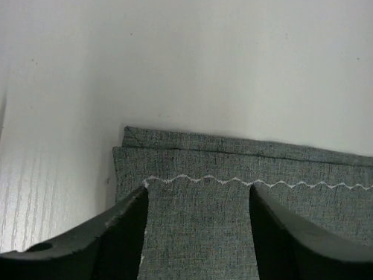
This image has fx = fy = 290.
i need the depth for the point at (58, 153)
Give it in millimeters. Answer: 188 millimeters
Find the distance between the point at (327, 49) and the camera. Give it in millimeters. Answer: 265 millimeters
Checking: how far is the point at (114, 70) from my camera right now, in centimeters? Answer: 20.1 centimeters
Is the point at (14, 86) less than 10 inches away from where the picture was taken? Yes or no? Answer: Yes
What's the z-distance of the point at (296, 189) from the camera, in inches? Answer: 9.8 inches
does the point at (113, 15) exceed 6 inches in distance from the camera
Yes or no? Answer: Yes
